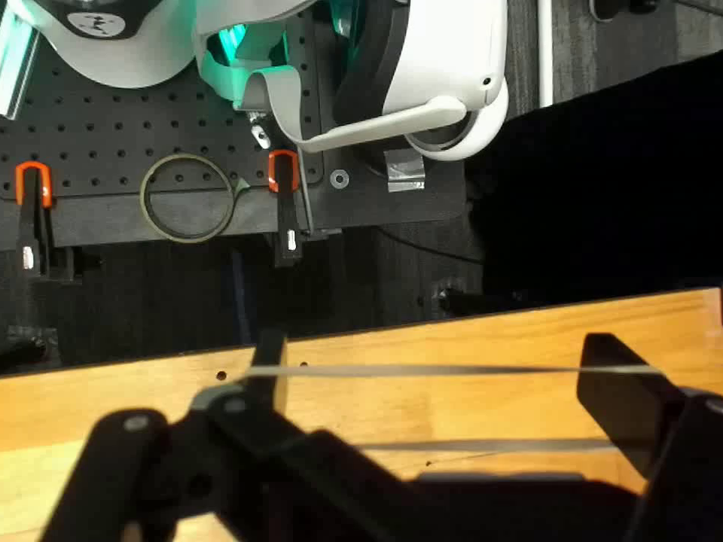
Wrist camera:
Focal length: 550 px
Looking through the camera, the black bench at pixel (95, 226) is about 49.1 centimetres away.
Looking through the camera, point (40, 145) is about 47.6 centimetres away.
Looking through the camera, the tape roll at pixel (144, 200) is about 49.0 centimetres away.
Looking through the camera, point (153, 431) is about 10.2 centimetres away.
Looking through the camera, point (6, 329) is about 126.4 centimetres away.
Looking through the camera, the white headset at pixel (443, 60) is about 36.4 centimetres away.
